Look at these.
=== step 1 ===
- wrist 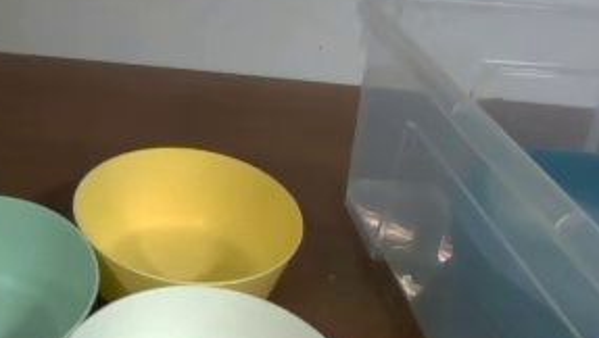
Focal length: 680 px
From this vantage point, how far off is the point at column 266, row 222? The distance between the lens and the point at column 266, row 222 is 382 mm.
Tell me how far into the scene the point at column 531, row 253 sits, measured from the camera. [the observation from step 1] The point at column 531, row 253 has a depth from the camera of 264 mm.
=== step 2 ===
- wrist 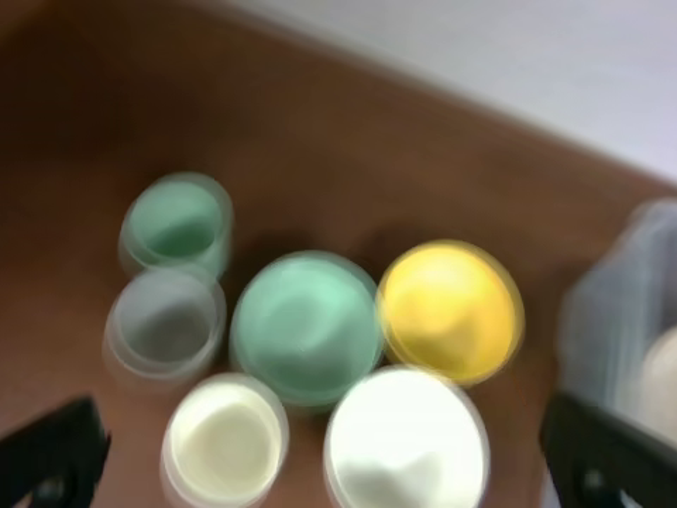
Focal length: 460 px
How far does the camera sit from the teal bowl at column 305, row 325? In camera coordinates, the teal bowl at column 305, row 325 has a depth of 418 mm.
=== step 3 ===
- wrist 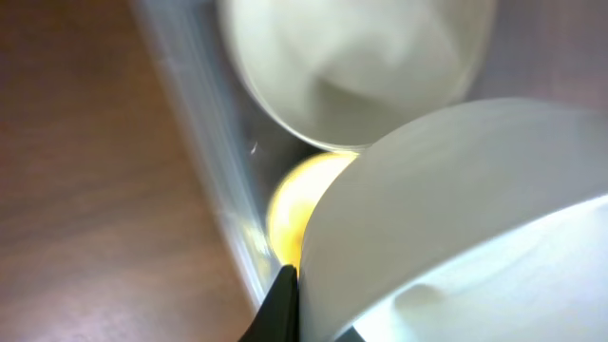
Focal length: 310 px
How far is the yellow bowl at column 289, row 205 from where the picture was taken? Along the camera's viewing axis, the yellow bowl at column 289, row 205 is 307 mm out.
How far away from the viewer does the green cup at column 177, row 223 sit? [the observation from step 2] The green cup at column 177, row 223 appears at a camera distance of 389 mm.
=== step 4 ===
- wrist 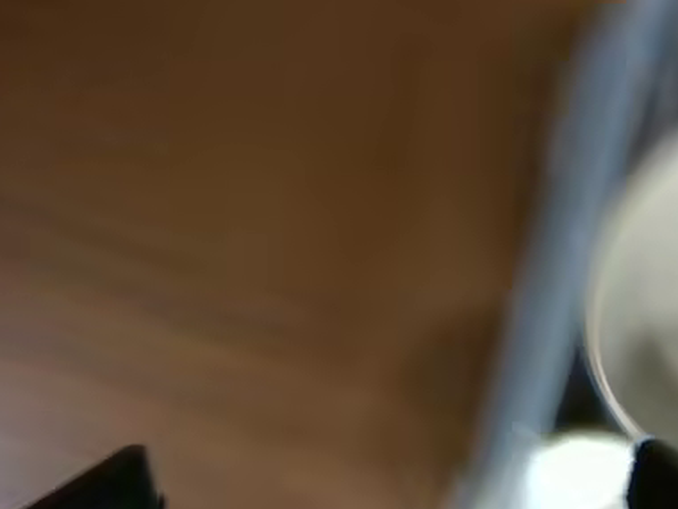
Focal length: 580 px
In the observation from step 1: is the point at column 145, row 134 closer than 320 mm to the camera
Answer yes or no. No
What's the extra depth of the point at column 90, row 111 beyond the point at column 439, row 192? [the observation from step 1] The additional distance from the camera to the point at column 90, row 111, beyond the point at column 439, row 192, is 181 mm.
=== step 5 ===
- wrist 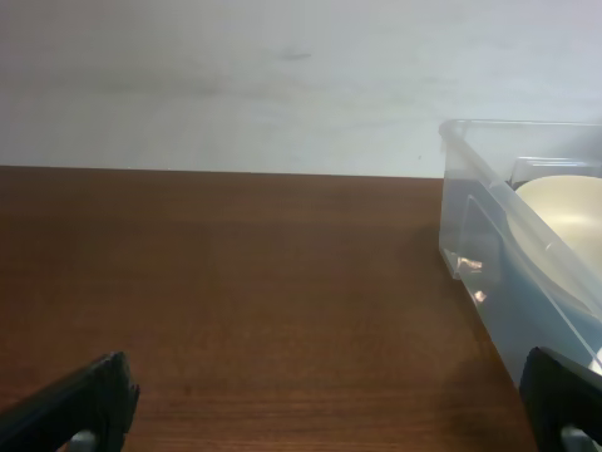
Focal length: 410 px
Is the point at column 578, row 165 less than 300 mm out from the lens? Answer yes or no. No
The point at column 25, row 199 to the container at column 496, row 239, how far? The point at column 25, row 199 and the container at column 496, row 239 sit about 569 mm from each other.
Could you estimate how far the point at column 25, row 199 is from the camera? From the look of it, the point at column 25, row 199 is 556 mm from the camera.
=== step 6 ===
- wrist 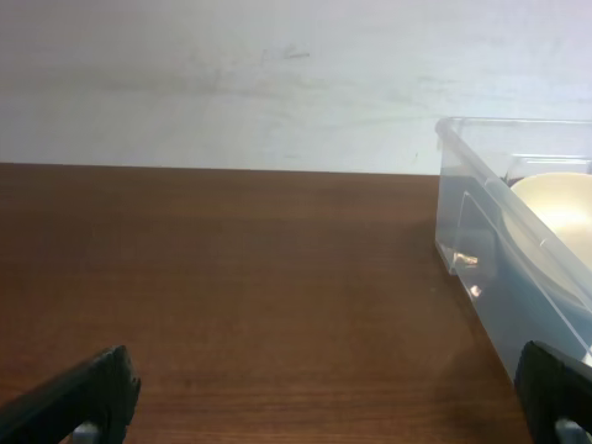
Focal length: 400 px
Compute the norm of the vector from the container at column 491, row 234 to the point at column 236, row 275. The Euclidean distance from the container at column 491, row 234 to the point at column 236, row 275 measures 240 mm.
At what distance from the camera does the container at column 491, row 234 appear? The depth of the container at column 491, row 234 is 299 mm.
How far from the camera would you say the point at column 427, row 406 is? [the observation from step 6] The camera is separated from the point at column 427, row 406 by 273 mm.
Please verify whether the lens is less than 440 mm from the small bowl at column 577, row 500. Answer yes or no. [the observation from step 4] Yes
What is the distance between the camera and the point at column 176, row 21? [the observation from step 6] Measured from the camera, the point at column 176, row 21 is 537 mm away.
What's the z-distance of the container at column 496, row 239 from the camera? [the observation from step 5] The container at column 496, row 239 has a depth from the camera of 297 mm.
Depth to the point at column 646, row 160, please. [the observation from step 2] The camera's distance to the point at column 646, row 160 comes out to 529 mm.
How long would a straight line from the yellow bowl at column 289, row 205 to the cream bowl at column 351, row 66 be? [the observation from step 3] The 3D distance between the yellow bowl at column 289, row 205 and the cream bowl at column 351, row 66 comes to 145 mm.
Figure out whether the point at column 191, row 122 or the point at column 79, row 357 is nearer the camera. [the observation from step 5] Of the point at column 79, row 357 and the point at column 191, row 122, the lower depth value goes to the point at column 79, row 357.
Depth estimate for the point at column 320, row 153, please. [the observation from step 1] The point at column 320, row 153 has a depth from the camera of 523 mm.
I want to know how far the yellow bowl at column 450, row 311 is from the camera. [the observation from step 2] The distance between the lens and the yellow bowl at column 450, row 311 is 438 mm.
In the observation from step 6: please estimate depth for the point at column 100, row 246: The distance from the camera to the point at column 100, row 246 is 453 mm.
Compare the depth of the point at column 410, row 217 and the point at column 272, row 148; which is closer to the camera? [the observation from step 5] Of the point at column 410, row 217 and the point at column 272, row 148, the one in front from the camera's view is the point at column 410, row 217.
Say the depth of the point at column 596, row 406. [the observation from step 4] The picture puts the point at column 596, row 406 at a depth of 352 mm.
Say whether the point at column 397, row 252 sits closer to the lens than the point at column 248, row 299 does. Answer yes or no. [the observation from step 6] No
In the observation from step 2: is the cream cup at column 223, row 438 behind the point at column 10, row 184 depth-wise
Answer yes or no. No
